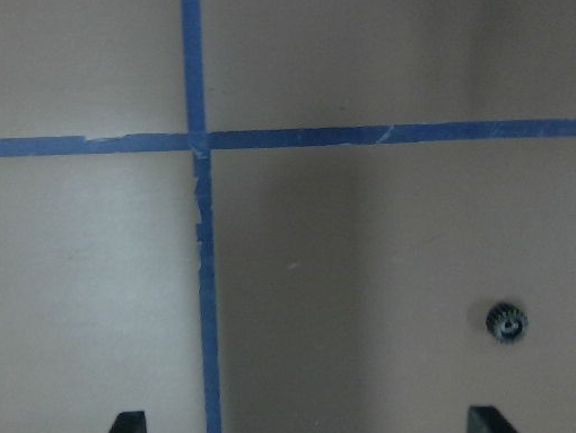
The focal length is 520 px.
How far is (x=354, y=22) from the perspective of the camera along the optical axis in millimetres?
281

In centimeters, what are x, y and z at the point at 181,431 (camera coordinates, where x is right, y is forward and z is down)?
(-6.8, 32.9, 13.7)

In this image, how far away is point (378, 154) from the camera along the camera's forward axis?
0.297 metres

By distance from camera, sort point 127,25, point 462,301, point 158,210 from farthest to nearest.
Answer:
point 462,301 > point 158,210 > point 127,25

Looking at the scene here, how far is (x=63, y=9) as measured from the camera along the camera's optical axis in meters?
0.271

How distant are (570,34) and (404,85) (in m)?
0.091

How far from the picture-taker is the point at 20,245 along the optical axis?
296mm

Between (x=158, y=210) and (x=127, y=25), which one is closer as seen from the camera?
(x=127, y=25)

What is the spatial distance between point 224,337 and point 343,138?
0.138 m

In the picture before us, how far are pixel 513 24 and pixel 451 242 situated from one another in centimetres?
12.2

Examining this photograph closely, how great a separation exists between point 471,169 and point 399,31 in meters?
0.086

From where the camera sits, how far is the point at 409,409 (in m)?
0.334

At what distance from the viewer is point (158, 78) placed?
0.281 meters

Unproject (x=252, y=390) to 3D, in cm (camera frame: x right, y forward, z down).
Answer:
(-2.2, 32.5, 10.9)

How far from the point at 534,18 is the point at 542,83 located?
3.4 cm

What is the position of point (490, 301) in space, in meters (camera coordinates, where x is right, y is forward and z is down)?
(0.122, 0.321, 0.051)

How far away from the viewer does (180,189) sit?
29.5cm

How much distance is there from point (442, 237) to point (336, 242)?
0.203 feet

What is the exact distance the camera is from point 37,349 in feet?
1.021

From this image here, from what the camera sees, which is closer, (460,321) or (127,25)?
(127,25)

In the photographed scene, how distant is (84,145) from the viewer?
286 millimetres

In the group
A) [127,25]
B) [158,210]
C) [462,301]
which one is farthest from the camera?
[462,301]

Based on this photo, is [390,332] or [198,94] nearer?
[198,94]
